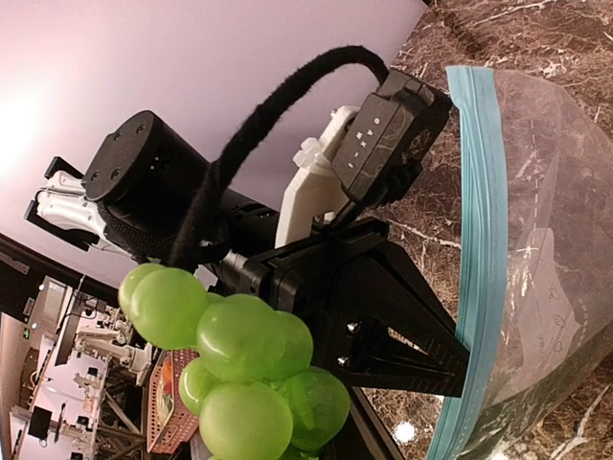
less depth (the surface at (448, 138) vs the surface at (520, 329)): the surface at (520, 329)
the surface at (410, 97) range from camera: 102mm
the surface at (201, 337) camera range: 67mm
